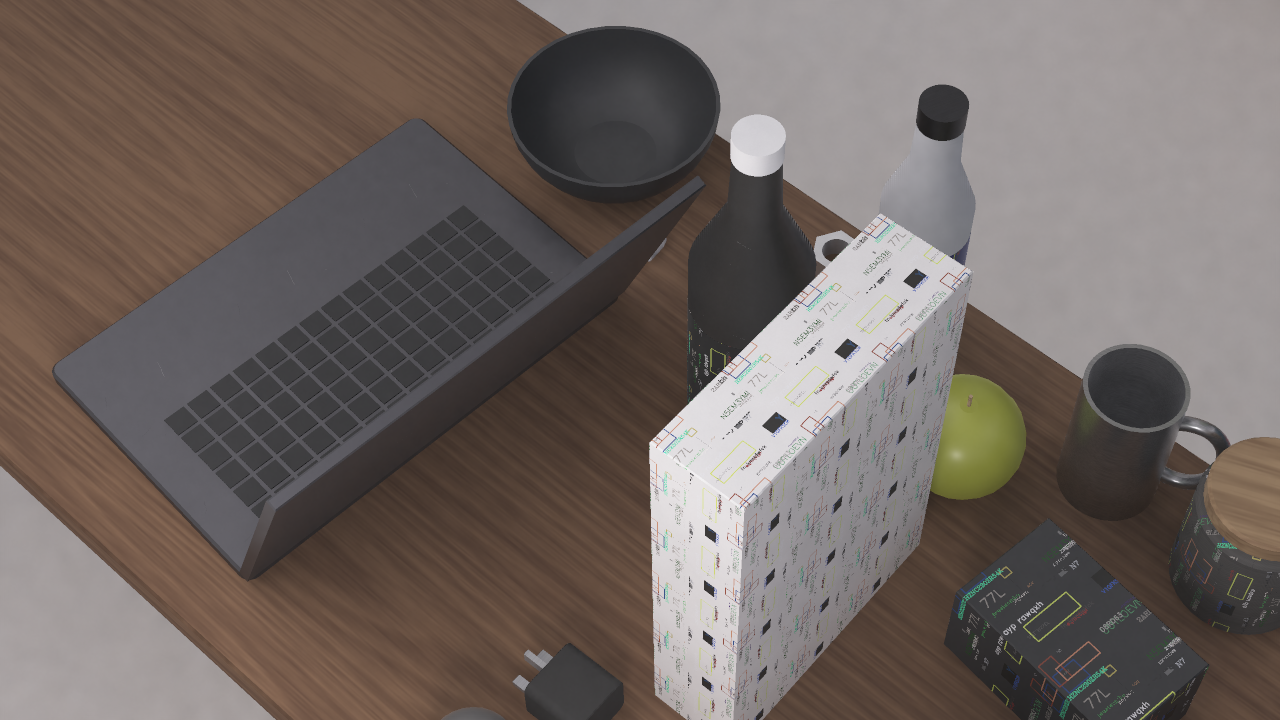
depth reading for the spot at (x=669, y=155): 4.9 feet.
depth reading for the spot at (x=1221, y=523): 3.9 feet.
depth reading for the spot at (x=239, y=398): 4.5 feet.
